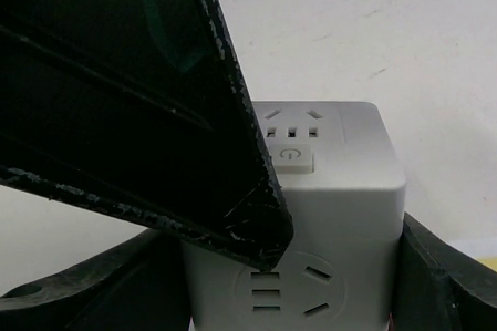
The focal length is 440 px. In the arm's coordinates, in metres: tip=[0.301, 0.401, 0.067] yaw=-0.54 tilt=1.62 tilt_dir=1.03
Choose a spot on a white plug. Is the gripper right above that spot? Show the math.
White plug: pixel (324, 300)
Spot straight below the gripper: (292, 214)
Error right in the picture ≈ 0.011 m
Error up in the picture ≈ -0.036 m
Picture right, in the arm's axes = (cos(yaw), sin(yaw)) = (cos(-0.54), sin(-0.54)) = (0.858, -0.514)
Picture up, in the arm's axes = (-sin(yaw), cos(yaw)) = (0.514, 0.858)
Move = error right × picture right + error up × picture up = 0.011 × (0.858, -0.514) + (-0.036) × (0.514, 0.858) = (-0.009, -0.037) m
New position = tip + move = (0.301, 0.401) + (-0.009, -0.037) = (0.292, 0.364) m
Distance to move = √((-0.009)² + (-0.037)²) = 0.038 m
Lined up (within 0.02 m)? 0.038 ≥ 0.02, so no
